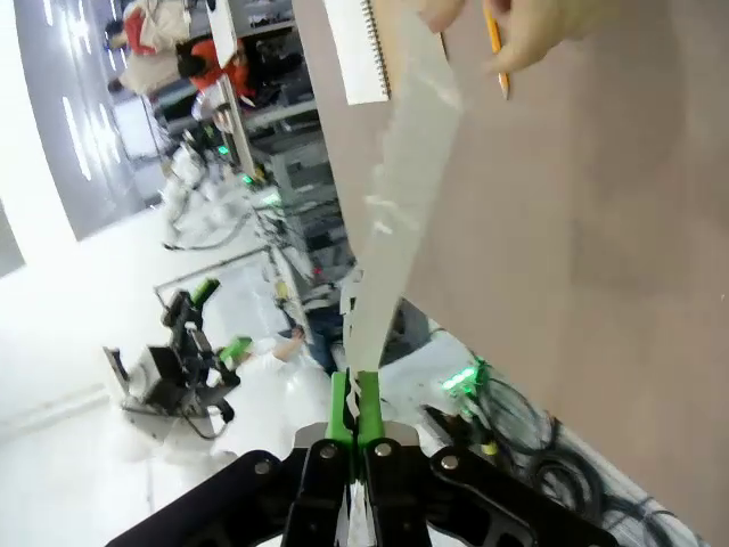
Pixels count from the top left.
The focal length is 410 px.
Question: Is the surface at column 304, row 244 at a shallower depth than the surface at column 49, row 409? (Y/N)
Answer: Y.

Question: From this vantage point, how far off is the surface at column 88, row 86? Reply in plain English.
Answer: 3.48 metres, roughly.

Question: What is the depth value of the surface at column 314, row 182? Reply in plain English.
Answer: The camera is 2.42 metres from the surface at column 314, row 182.

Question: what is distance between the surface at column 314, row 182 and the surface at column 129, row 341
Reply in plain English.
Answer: I'd say 2.56 metres.

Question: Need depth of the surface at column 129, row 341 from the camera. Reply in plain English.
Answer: The surface at column 129, row 341 sits about 3.55 metres away.

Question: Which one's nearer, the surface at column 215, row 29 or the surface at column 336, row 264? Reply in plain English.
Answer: The closer one is the surface at column 215, row 29.

